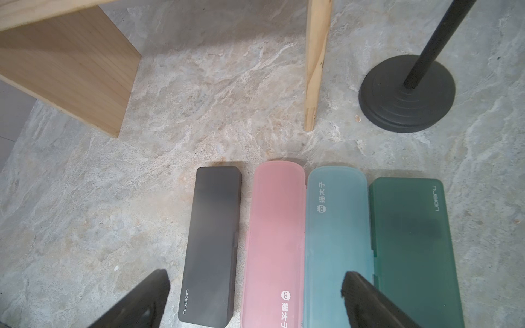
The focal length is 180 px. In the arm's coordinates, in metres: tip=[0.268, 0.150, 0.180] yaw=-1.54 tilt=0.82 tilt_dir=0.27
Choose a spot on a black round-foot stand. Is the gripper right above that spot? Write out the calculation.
Black round-foot stand: at (402, 110)
Where the gripper would land: (284, 256)
Error right in the image ≈ 0.167 m
Error up in the image ≈ 0.177 m
Image right, in the arm's axes = (cos(yaw), sin(yaw)) = (cos(-1.54), sin(-1.54)) = (0.031, -1.000)
Image up, in the arm's axes = (-sin(yaw), cos(yaw)) = (1.000, 0.031)
Move = error right × image right + error up × image up = 0.167 × (0.031, -1.000) + 0.177 × (1.000, 0.031) = (0.182, -0.162) m
New position = tip + move = (0.268, 0.150) + (0.182, -0.162) = (0.450, -0.012) m
Distance to move = √(0.182² + (-0.162)²) = 0.244 m
Lined up (within 0.02 m)? 0.244 ≥ 0.02, so no
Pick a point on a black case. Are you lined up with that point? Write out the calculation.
Black case: at (210, 264)
Where the gripper would land: (284, 256)
Error right in the image ≈ -0.100 m
Error up in the image ≈ -0.012 m
Image right, in the arm's axes = (cos(yaw), sin(yaw)) = (cos(-1.54), sin(-1.54)) = (0.031, -1.000)
Image up, in the arm's axes = (-sin(yaw), cos(yaw)) = (1.000, 0.031)
Move = error right × image right + error up × image up = -0.100 × (0.031, -1.000) + (-0.012) × (1.000, 0.031) = (-0.015, 0.100) m
New position = tip + move = (0.268, 0.150) + (-0.015, 0.100) = (0.253, 0.250) m
Distance to move = √((-0.015)² + 0.100²) = 0.101 m
Lined up (within 0.02 m)? 0.101 ≥ 0.02, so no
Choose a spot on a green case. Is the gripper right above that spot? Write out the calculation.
Green case: at (414, 264)
Where the gripper would land: (284, 256)
Error right in the image ≈ 0.142 m
Error up in the image ≈ -0.003 m
Image right, in the arm's axes = (cos(yaw), sin(yaw)) = (cos(-1.54), sin(-1.54)) = (0.031, -1.000)
Image up, in the arm's axes = (-sin(yaw), cos(yaw)) = (1.000, 0.031)
Move = error right × image right + error up × image up = 0.142 × (0.031, -1.000) + (-0.003) × (1.000, 0.031) = (0.001, -0.142) m
New position = tip + move = (0.268, 0.150) + (0.001, -0.142) = (0.269, 0.008) m
Distance to move = √(0.001² + (-0.142)²) = 0.142 m
Lined up (within 0.02 m)? 0.142 ≥ 0.02, so no
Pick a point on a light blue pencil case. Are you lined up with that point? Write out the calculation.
Light blue pencil case: at (338, 251)
Where the gripper would land: (284, 256)
Error right in the image ≈ 0.065 m
Error up in the image ≈ 0.008 m
Image right, in the arm's axes = (cos(yaw), sin(yaw)) = (cos(-1.54), sin(-1.54)) = (0.031, -1.000)
Image up, in the arm's axes = (-sin(yaw), cos(yaw)) = (1.000, 0.031)
Move = error right × image right + error up × image up = 0.065 × (0.031, -1.000) + 0.008 × (1.000, 0.031) = (0.010, -0.065) m
New position = tip + move = (0.268, 0.150) + (0.010, -0.065) = (0.278, 0.085) m
Distance to move = √(0.010² + (-0.065)²) = 0.066 m
Lined up (within 0.02 m)? 0.066 ≥ 0.02, so no
